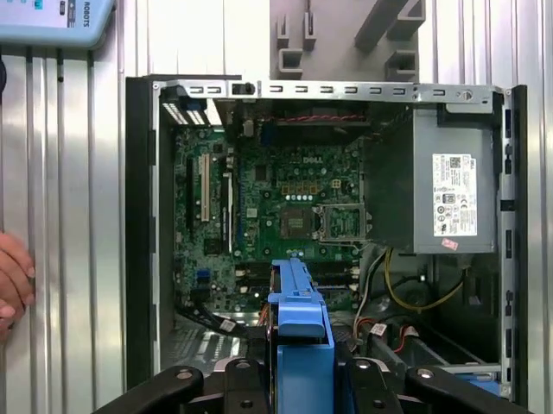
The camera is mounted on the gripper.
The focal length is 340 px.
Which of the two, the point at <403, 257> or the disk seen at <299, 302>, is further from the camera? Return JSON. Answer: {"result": "point at <403, 257>"}
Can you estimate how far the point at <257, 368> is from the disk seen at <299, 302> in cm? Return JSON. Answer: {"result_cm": 4.0}
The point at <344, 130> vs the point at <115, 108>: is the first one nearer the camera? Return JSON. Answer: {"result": true}
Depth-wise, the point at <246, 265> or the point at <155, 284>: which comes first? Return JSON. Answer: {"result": "point at <155, 284>"}
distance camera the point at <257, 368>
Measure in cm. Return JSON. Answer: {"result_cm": 10.9}
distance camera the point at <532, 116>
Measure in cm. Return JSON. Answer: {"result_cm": 49.5}
